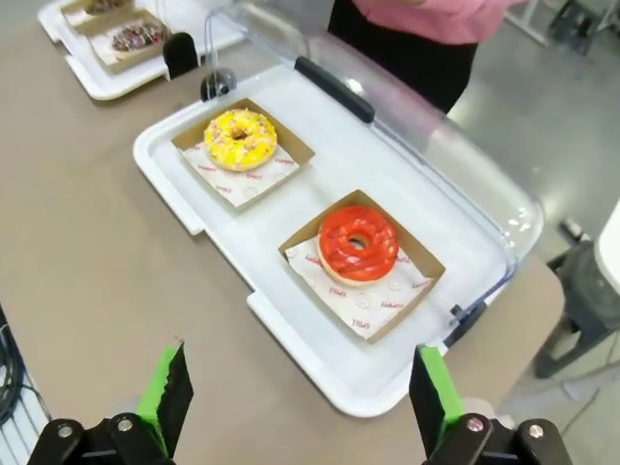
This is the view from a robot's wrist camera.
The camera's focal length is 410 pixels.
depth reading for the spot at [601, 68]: 104.1 inches
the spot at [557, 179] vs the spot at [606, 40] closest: the spot at [557, 179]
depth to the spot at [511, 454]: 3.3 inches
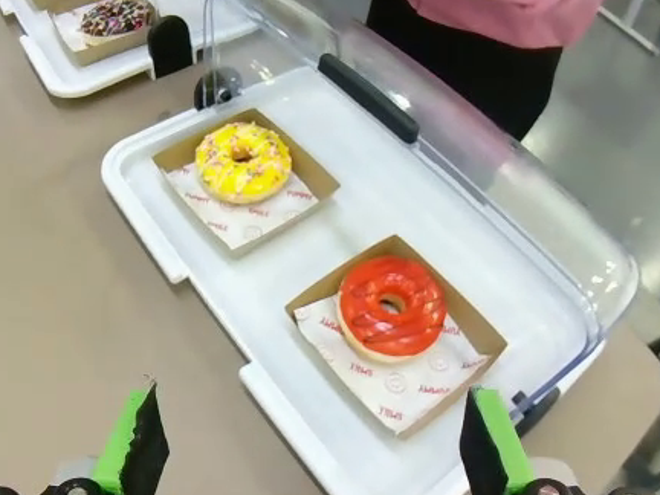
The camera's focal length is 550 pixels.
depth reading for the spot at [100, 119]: 23.3 inches
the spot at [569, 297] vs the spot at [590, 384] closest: the spot at [569, 297]
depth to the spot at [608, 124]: 88.7 inches
